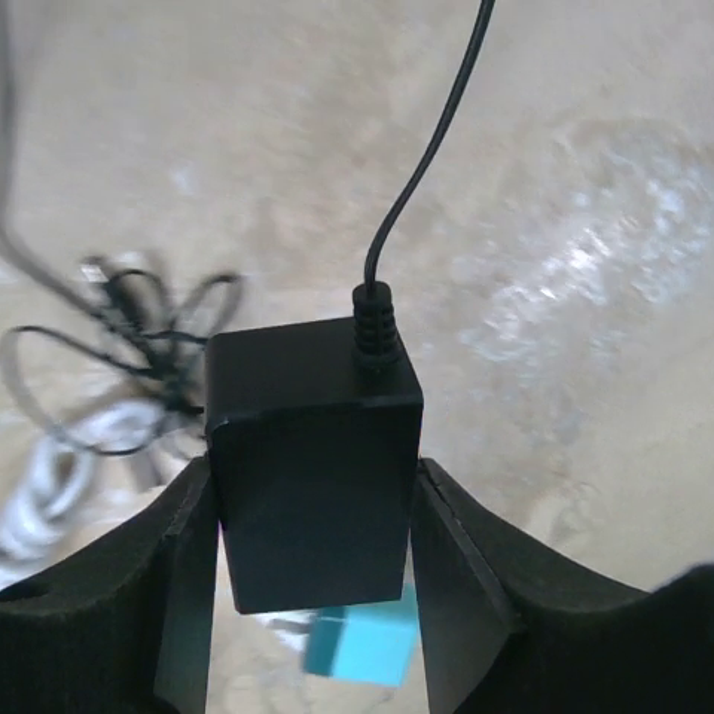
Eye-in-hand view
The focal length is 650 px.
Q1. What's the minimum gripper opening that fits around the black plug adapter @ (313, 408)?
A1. 1.6 in

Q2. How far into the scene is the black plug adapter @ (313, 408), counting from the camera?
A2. 4.7 in

